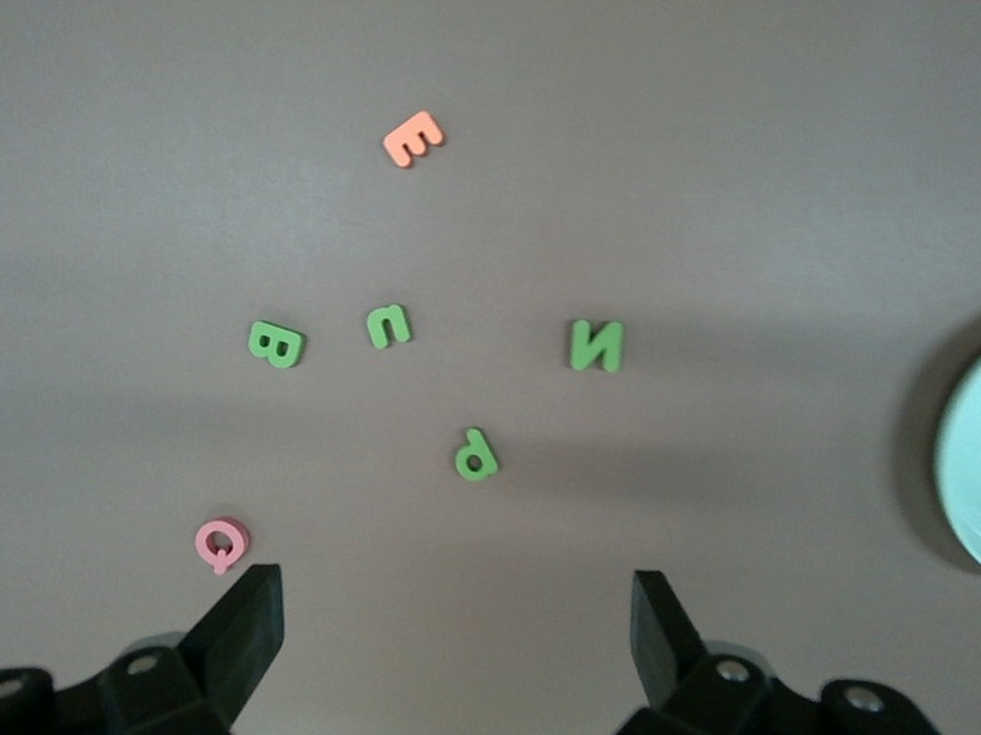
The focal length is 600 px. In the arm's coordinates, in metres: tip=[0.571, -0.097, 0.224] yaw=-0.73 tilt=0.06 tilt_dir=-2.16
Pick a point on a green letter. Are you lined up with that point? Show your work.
Green letter: at (607, 343)
Where the gripper would land: (476, 418)
Error right in the image ≈ 0.083 m
Error up in the image ≈ 0.049 m
Image right, in the arm's axes = (cos(yaw), sin(yaw)) = (cos(-0.73), sin(-0.73)) = (0.745, -0.667)
Image up, in the arm's axes = (-sin(yaw), cos(yaw)) = (0.667, 0.745)
Move = error right * image right + error up * image up = 0.083 * (0.745, -0.667) + 0.049 * (0.667, 0.745) = (0.095, -0.019) m
Target = tip + move = (0.571, -0.097) + (0.095, -0.019) = (0.666, -0.116) m
Distance to move = sqrt(0.095^2 + (-0.019)^2) = 0.097 m
Lined up (within 0.02 m)? 0.097 >= 0.02, so no
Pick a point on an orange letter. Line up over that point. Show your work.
Orange letter: at (420, 130)
Where the gripper would land: (476, 418)
Error right in the image ≈ -0.028 m
Error up in the image ≈ 0.179 m
Image right, in the arm's axes = (cos(yaw), sin(yaw)) = (cos(-0.73), sin(-0.73)) = (0.745, -0.667)
Image up, in the arm's axes = (-sin(yaw), cos(yaw)) = (0.667, 0.745)
Move = error right * image right + error up * image up = -0.028 * (0.745, -0.667) + 0.179 * (0.667, 0.745) = (0.099, 0.152) m
Target = tip + move = (0.571, -0.097) + (0.099, 0.152) = (0.670, 0.055) m
Distance to move = sqrt(0.099^2 + 0.152^2) = 0.181 m
Lined up to begin with (within 0.02 m)? 0.181 >= 0.02, so no
